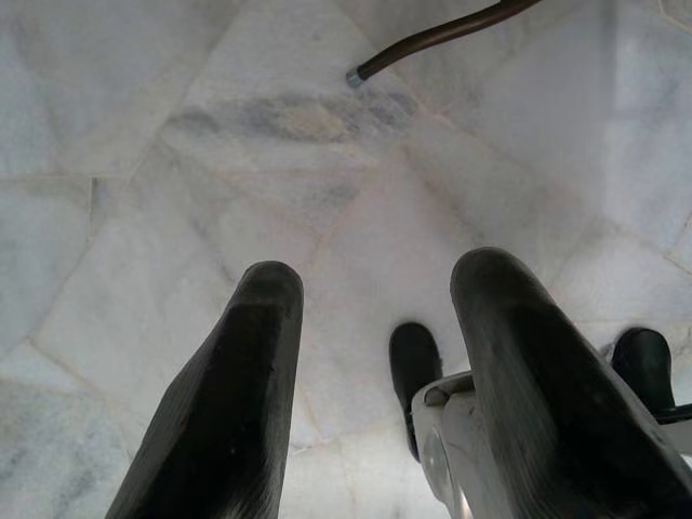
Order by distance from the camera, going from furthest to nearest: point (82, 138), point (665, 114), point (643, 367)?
point (82, 138)
point (665, 114)
point (643, 367)

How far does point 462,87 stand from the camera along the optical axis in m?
0.65

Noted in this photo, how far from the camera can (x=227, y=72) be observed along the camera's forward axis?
0.68 metres

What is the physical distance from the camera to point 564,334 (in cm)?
6.9

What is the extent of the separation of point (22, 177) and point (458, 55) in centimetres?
71.4

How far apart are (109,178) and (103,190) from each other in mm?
21

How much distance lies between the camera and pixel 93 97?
0.70m

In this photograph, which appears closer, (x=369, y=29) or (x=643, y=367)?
(x=643, y=367)

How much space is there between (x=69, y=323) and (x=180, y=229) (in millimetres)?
229

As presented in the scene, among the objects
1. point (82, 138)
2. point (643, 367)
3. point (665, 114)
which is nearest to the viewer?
point (643, 367)

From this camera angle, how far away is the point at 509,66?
0.65 metres

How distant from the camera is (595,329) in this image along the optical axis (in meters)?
0.62

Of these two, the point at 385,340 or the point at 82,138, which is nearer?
the point at 385,340

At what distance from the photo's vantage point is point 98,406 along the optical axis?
2.189 feet

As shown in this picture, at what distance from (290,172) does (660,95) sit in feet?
1.82

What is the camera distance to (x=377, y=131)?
2.150 feet

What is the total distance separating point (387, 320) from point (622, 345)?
0.33 meters

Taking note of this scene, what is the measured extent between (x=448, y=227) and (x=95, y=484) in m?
0.66

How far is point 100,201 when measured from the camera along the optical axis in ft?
2.25

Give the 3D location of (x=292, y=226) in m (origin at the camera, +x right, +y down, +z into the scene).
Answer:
(-0.087, -0.049, 0.657)

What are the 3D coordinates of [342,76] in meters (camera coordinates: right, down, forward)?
(-0.013, -0.278, 0.664)

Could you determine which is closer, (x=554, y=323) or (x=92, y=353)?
(x=554, y=323)

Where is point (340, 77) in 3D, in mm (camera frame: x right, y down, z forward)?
(-16, -276, 664)
